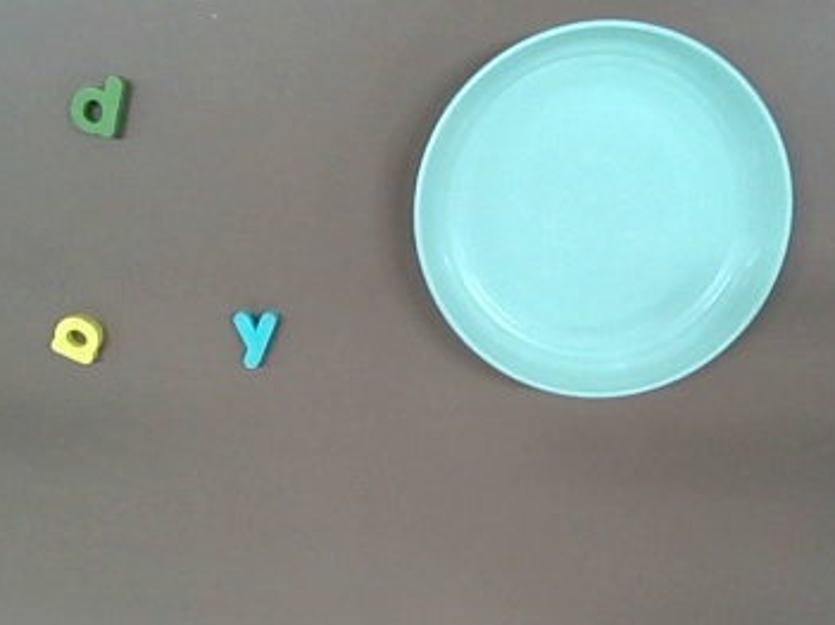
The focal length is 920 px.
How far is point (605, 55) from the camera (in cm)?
47.2
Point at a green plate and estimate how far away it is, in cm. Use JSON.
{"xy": [603, 207], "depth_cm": 50.4}
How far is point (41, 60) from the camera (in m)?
0.482
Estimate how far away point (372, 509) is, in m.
0.566
